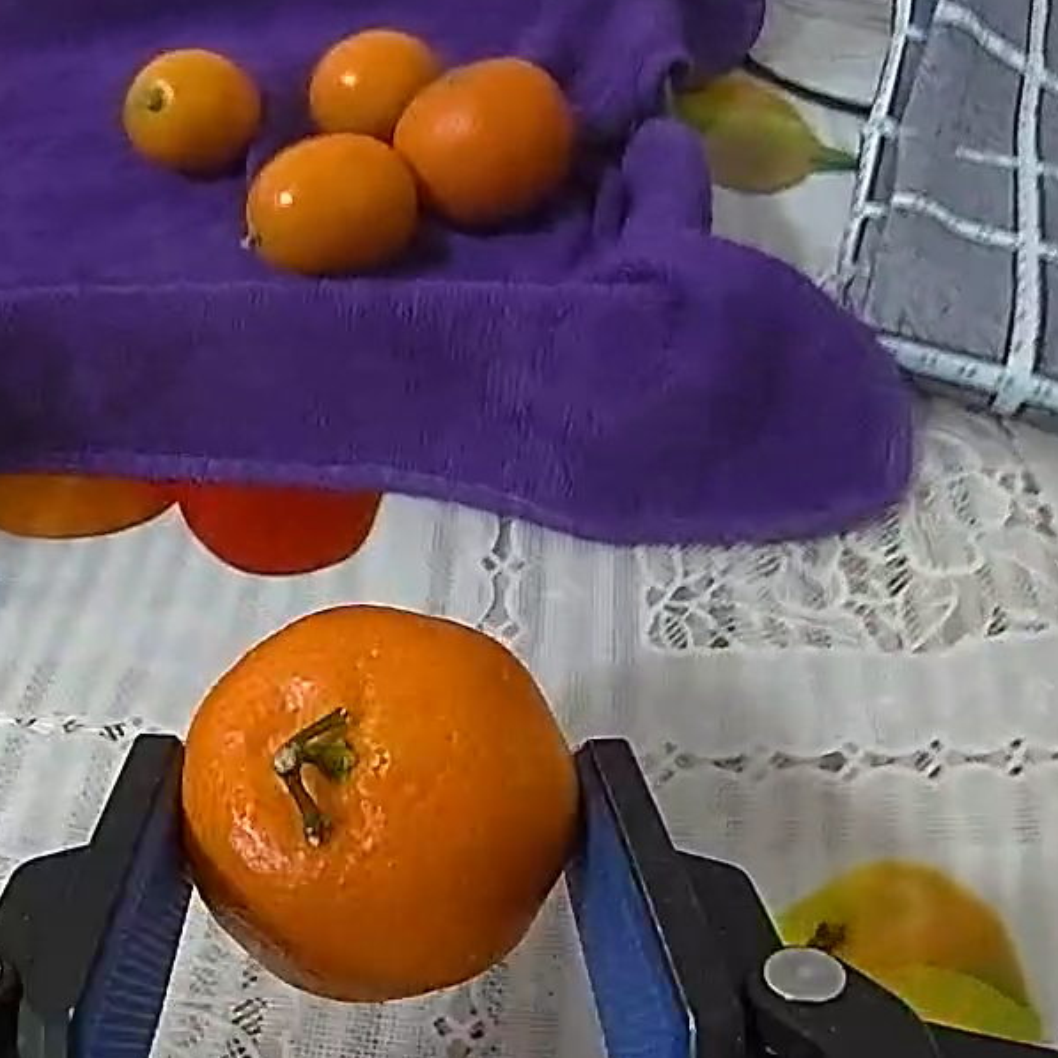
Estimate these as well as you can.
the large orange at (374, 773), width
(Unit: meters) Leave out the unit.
0.038

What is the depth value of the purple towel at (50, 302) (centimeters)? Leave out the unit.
18.9

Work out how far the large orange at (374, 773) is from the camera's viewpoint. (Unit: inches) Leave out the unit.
3.8

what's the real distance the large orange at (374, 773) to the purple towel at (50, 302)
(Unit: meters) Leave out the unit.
0.124

